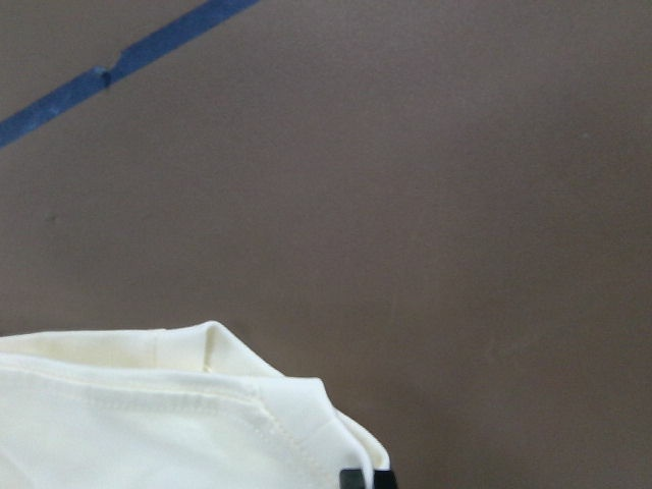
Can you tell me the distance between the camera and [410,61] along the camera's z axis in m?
0.17

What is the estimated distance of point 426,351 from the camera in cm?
17.2

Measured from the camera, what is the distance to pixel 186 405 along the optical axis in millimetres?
171

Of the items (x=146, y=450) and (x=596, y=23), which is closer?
(x=596, y=23)

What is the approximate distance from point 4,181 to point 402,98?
168 millimetres

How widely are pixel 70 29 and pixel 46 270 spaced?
9.9cm

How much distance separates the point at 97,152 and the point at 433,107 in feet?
0.44

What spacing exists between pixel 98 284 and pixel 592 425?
19.4cm

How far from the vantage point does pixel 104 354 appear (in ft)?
0.62

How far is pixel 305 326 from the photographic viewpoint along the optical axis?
0.587 ft

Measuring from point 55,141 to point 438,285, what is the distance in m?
0.16

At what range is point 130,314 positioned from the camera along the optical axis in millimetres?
191

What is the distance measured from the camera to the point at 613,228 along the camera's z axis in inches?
6.29

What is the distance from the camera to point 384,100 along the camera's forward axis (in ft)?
0.56

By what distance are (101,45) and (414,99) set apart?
12.5 cm

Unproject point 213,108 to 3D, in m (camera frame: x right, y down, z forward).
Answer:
(-0.044, -0.052, 0.181)

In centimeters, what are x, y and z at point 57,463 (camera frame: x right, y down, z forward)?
(-11.0, 9.0, 19.1)

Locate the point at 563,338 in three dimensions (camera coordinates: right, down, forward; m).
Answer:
(0.082, 0.033, 0.163)

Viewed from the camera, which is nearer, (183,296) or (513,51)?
(513,51)

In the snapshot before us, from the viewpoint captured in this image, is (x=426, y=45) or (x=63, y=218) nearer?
(x=426, y=45)

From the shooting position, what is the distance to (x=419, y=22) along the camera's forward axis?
16.7 cm
